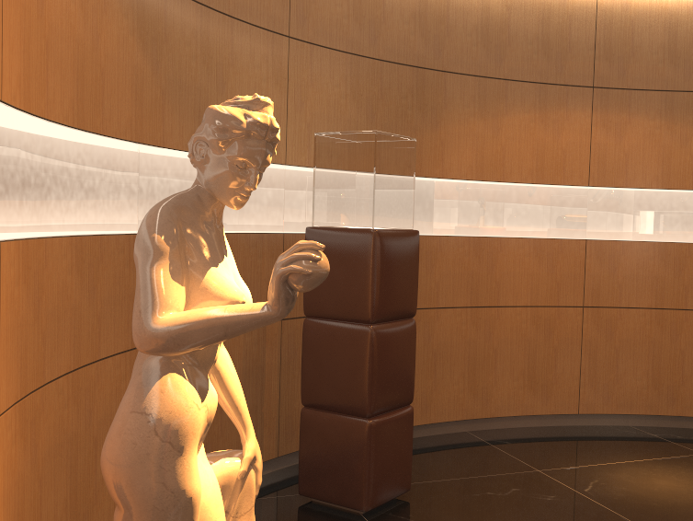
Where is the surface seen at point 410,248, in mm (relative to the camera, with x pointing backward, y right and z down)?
(-4392, 346, -62)

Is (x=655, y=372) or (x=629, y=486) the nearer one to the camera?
(x=629, y=486)

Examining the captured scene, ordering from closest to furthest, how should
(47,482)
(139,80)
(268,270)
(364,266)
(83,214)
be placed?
(47,482) < (83,214) < (139,80) < (364,266) < (268,270)

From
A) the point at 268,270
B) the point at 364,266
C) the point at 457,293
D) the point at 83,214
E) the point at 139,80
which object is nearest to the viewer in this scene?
the point at 83,214

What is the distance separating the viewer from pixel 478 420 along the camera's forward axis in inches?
238

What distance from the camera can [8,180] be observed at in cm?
251

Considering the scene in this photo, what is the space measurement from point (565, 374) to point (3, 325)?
4.61 m

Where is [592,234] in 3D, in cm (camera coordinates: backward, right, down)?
(-613, 188, -20)

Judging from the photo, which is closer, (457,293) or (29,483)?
(29,483)

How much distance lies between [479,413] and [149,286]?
4563 millimetres

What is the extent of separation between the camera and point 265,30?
15.2 feet

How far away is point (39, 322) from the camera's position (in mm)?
2836

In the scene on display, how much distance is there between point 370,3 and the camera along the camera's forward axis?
17.4 ft

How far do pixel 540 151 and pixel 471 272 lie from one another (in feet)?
3.47

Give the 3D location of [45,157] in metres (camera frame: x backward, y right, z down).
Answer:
(-2.87, -1.03, -0.35)

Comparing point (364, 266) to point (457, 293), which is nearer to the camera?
point (364, 266)

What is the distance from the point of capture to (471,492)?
4.66 meters

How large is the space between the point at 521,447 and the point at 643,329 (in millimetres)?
1444

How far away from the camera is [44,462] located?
293 cm

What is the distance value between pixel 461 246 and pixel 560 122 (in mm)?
1222

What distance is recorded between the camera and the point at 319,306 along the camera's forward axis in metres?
4.34

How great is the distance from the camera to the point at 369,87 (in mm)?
5325

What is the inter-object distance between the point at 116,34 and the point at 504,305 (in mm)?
3557
